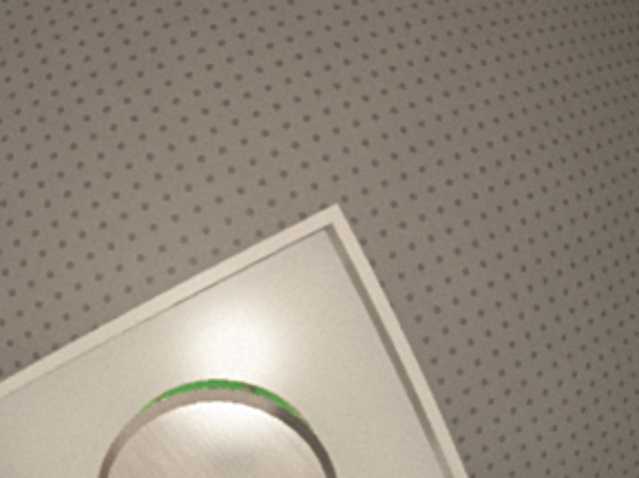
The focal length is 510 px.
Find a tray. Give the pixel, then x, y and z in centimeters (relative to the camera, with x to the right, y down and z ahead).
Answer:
(295, 350), at (-0.9, 4.3, 19.2)

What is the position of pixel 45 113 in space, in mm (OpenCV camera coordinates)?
(-115, -58, 193)

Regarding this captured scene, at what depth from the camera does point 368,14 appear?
223 millimetres

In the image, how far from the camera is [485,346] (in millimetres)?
209

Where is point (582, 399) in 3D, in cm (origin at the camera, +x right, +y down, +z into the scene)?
(12.9, 7.1, 21.5)

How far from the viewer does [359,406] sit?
19.3cm

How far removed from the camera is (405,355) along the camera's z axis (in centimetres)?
18.3

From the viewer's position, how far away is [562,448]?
0.210 m

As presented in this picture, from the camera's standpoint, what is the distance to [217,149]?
202mm

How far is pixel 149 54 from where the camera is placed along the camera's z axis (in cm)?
20.4

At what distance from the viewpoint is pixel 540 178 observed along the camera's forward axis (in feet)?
0.741
